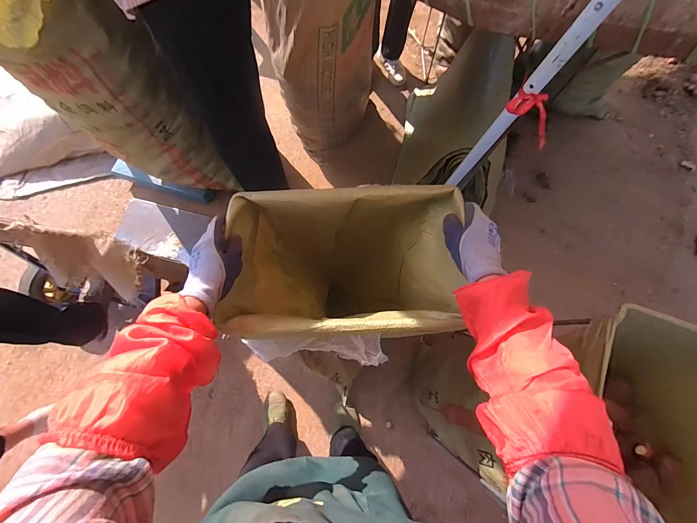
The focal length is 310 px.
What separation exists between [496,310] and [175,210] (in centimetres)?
146.5

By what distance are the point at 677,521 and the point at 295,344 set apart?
74.0cm

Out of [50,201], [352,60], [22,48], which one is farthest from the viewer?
[50,201]

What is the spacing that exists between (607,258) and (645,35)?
106.5 centimetres

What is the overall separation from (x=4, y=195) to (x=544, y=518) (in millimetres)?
2180

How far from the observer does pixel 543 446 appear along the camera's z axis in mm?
280

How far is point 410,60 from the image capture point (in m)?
1.654

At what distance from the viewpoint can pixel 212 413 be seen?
3.900ft

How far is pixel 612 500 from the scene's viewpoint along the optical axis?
22.7 cm

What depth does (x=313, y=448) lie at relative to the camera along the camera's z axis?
116.1 centimetres

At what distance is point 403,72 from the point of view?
1578mm

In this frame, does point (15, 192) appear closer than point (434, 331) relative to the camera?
No

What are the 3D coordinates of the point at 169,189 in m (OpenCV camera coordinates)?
(-0.806, -0.323, 1.402)

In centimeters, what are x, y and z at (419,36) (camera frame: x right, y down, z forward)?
(40.1, -126.8, 176.0)

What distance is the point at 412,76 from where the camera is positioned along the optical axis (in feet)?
5.389

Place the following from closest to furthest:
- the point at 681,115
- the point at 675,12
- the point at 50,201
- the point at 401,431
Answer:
the point at 675,12, the point at 401,431, the point at 50,201, the point at 681,115

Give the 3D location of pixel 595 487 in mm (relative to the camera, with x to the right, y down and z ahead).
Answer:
(188, 172, 237)

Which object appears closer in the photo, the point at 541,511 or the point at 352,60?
the point at 541,511

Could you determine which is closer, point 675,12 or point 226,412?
point 675,12

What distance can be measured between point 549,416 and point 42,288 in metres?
1.584

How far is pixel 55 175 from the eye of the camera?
57.03 inches

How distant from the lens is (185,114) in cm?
106.3

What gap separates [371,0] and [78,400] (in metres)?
1.248
